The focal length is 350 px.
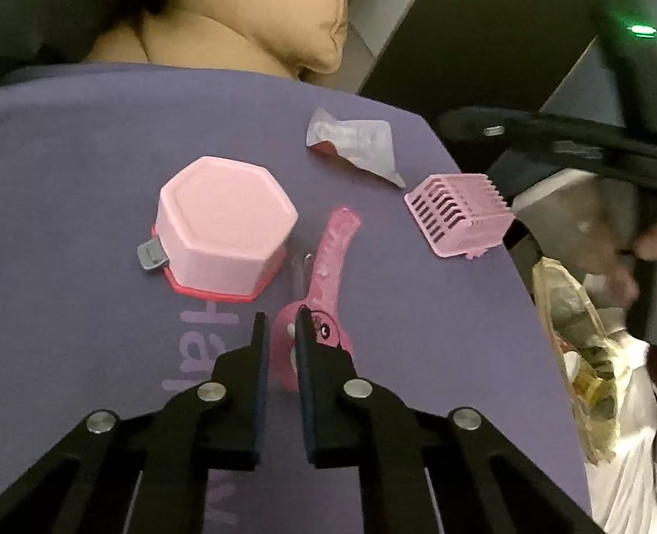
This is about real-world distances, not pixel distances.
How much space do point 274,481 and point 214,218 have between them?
0.11 m

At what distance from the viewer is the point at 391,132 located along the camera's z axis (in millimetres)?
315

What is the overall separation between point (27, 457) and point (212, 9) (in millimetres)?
488

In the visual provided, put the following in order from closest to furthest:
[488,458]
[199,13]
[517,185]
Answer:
[488,458]
[199,13]
[517,185]

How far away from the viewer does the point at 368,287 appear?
0.652 ft

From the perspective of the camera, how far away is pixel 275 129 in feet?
0.80

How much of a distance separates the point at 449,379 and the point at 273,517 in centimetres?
12.0

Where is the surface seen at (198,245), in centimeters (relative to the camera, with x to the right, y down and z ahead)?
(-5.1, -0.8, 13.1)

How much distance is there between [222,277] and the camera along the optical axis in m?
0.14

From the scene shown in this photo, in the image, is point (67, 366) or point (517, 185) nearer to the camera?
point (67, 366)

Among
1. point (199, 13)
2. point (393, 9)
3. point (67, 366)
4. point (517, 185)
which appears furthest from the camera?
point (393, 9)

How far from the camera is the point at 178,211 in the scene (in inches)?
5.30

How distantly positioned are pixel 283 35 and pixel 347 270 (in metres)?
0.30

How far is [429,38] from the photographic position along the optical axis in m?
0.56

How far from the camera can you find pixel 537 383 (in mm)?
217

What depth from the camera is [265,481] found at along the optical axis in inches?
4.78

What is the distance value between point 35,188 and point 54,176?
0.044 ft

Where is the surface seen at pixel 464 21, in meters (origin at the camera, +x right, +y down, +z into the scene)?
(0.254, -0.410, 0.468)

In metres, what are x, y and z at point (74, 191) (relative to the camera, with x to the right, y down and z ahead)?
(-0.135, -0.039, 0.150)

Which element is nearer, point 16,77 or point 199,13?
point 16,77

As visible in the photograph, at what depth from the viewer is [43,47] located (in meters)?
0.16

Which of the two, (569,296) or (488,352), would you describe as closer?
(488,352)

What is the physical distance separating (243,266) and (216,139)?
0.12 meters
